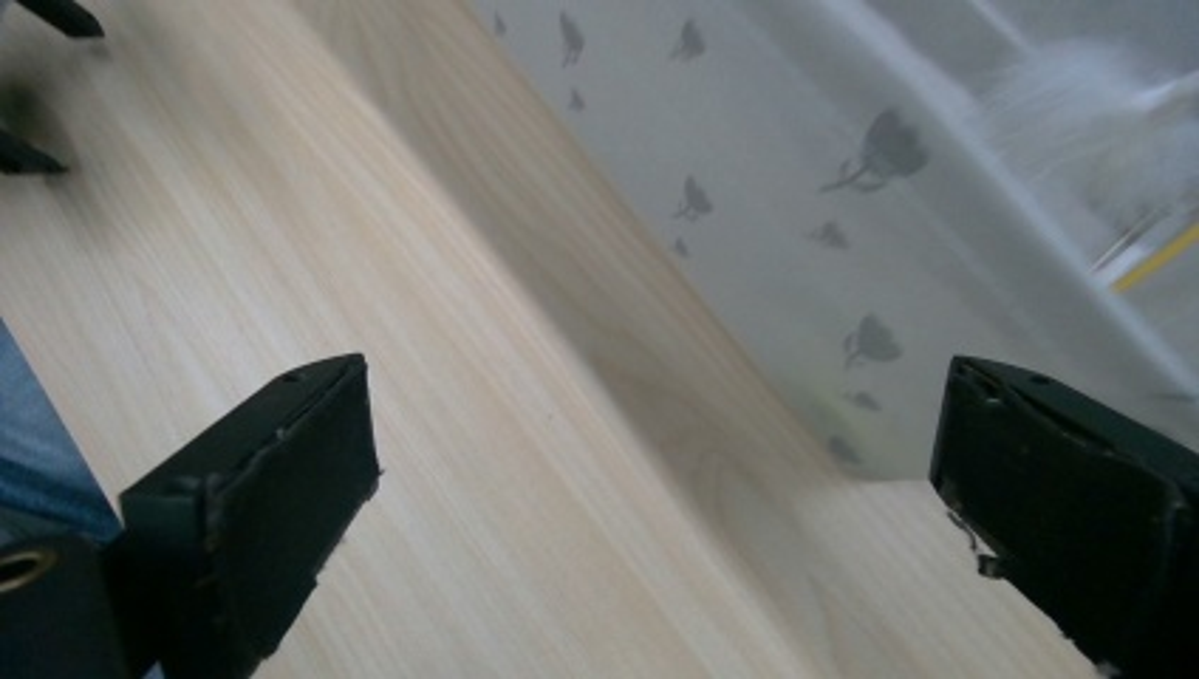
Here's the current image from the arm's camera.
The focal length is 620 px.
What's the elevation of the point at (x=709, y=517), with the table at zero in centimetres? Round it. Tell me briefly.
It's 0 centimetres up.
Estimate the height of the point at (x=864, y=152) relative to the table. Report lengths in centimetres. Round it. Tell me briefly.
Its height is 17 centimetres.
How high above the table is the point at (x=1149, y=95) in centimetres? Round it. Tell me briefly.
Its height is 3 centimetres.
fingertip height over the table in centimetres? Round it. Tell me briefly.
The drop is 22 centimetres.
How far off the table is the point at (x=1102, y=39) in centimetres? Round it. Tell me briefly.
Its height is 3 centimetres.
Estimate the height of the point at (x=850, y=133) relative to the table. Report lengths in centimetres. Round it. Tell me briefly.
It's 17 centimetres up.
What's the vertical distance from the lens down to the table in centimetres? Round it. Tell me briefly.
The camera is at 33 centimetres.
